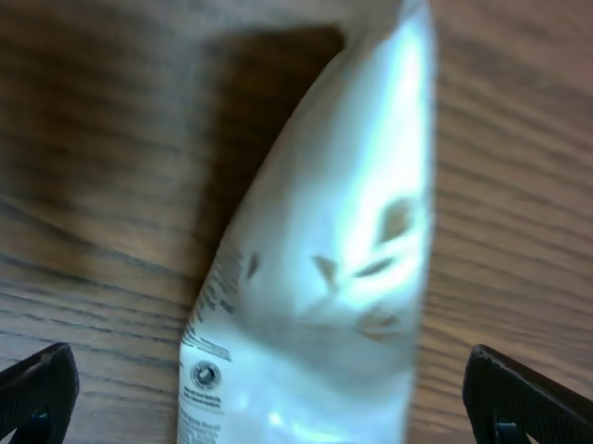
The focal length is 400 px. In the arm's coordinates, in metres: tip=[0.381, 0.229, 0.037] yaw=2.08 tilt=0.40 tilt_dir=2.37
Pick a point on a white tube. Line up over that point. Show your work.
White tube: pixel (316, 296)
Spot straight below the gripper: (253, 343)
Offset right in the image ≈ 0.014 m
Offset up in the image ≈ 0.014 m
Image right, in the arm's axes = (cos(yaw), sin(yaw)) = (cos(2.08), sin(2.08)) = (-0.487, 0.873)
Image up, in the arm's axes = (-sin(yaw), cos(yaw)) = (-0.873, -0.487)
Move = offset right * image right + offset up * image up = 0.014 * (-0.487, 0.873) + 0.014 * (-0.873, -0.487) = (-0.019, 0.005) m
Target = tip + move = (0.381, 0.229) + (-0.019, 0.005) = (0.362, 0.234) m
Length of the move = sqrt((-0.019)^2 + 0.005^2) = 0.01965 m
Lined up to begin with (within 0.02 m)? 0.01965 < 0.02, so yes
